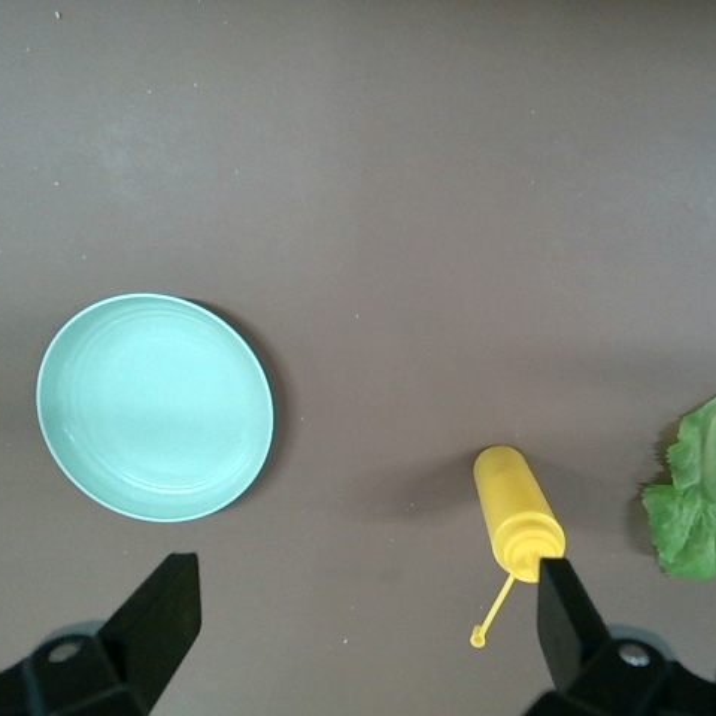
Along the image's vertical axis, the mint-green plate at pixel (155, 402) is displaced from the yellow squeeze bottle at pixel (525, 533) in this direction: up.
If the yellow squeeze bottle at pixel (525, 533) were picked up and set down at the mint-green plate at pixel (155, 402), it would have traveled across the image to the left.
